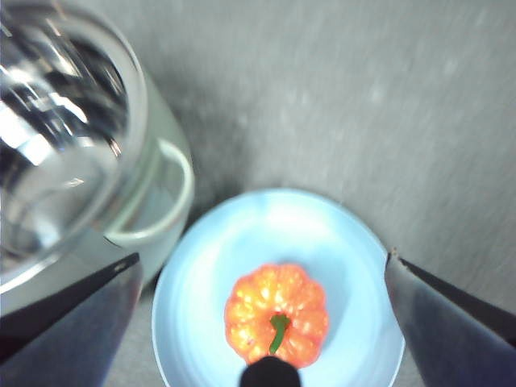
Q: in the tool frame, how should the end effector translate to align with the orange pumpkin? Reply in plain English.
Getting the TCP in line with the orange pumpkin takes 8 mm right and 101 mm down.
Need the left-right offset of the blue plate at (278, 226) wrt the fingertips. Reply in plain English.
The left-right offset of the blue plate with respect to the end effector is 14 mm right.
Quick check: fingertips to the blue plate, along the approach axis, how far? Reply in plain English.
Projected onto the approach axis, the distance from the fingertips to the blue plate comes to 188 mm.
How far should the end effector advance along its axis to be level with the orange pumpkin? Reply in plain English.
Depth-wise, along the approach, the orange pumpkin lies in front of the fingers by 93 mm.
